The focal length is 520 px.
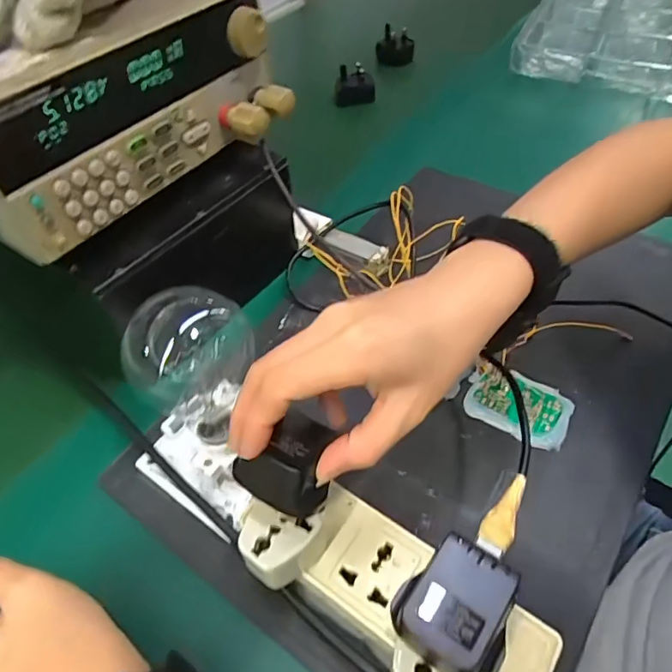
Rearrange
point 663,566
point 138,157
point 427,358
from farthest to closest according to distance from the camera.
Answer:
1. point 663,566
2. point 138,157
3. point 427,358

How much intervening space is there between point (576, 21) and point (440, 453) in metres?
0.777

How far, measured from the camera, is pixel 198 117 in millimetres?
345

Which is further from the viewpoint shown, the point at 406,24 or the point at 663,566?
the point at 406,24

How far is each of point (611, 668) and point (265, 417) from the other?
1.207ft

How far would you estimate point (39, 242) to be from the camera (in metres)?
0.291

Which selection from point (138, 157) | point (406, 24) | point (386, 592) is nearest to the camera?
point (386, 592)

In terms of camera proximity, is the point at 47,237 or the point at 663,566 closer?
the point at 47,237

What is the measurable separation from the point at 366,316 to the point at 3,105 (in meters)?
0.203

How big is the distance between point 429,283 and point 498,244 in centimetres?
4.1

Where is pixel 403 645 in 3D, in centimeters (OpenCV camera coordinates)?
(2.9, 13.3, 22.2)

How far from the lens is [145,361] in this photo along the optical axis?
0.263 meters

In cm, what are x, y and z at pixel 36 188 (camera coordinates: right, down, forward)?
(-15.9, -7.9, 27.5)

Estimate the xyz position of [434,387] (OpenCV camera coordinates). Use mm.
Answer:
(44, 23, 231)

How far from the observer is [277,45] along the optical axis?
1.359m

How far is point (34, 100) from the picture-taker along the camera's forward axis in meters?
0.258

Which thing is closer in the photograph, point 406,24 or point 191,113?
point 191,113

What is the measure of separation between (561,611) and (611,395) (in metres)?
0.156

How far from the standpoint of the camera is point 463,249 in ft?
0.888

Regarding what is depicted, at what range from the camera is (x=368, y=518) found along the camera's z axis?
0.290m

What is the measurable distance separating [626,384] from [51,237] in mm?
392

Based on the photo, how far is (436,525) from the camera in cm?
31.5

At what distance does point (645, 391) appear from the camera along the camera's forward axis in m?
0.374
